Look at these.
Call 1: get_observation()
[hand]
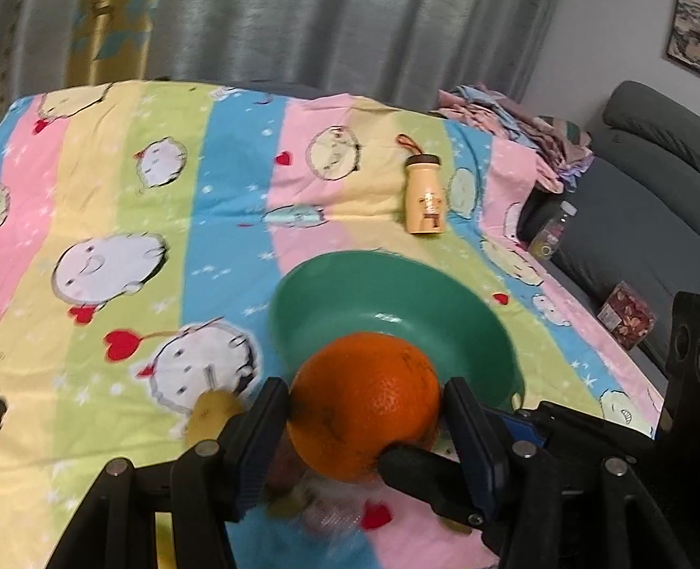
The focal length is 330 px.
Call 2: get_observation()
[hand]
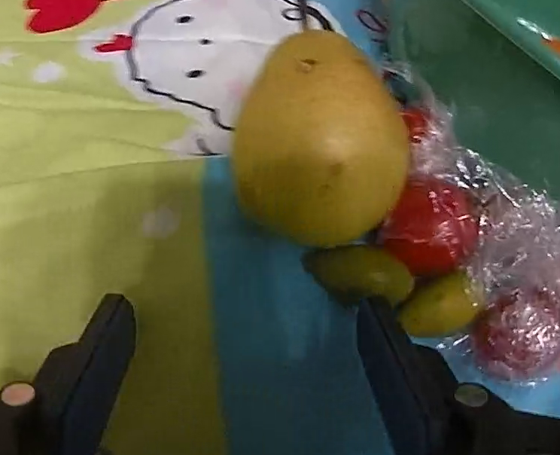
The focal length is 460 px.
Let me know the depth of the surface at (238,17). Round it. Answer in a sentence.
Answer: The surface at (238,17) has a depth from the camera of 21 cm.
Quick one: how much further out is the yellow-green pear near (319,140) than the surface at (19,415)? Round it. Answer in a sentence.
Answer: The camera's distance to the yellow-green pear near (319,140) is greater than its distance to the surface at (19,415) by 5 cm.
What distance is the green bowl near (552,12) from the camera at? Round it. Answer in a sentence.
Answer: The green bowl near (552,12) lies at roughly 24 cm from the camera.
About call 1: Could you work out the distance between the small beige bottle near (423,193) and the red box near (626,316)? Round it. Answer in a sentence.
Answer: The segment joining the small beige bottle near (423,193) and the red box near (626,316) has a length of 49 cm.
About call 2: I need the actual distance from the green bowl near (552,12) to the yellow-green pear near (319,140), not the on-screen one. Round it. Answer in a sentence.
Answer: The estimated distance from the yellow-green pear near (319,140) to the green bowl near (552,12) is 24 cm.
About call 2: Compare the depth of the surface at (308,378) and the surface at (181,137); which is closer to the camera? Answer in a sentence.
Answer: Of the surface at (308,378) and the surface at (181,137), nearest the camera position is the surface at (308,378).
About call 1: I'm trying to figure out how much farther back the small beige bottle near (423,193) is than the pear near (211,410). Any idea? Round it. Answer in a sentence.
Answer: The difference in camera distance, the small beige bottle near (423,193) minus the pear near (211,410), is 34 cm.
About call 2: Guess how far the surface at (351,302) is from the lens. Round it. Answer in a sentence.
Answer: The surface at (351,302) appears at a camera distance of 14 cm.
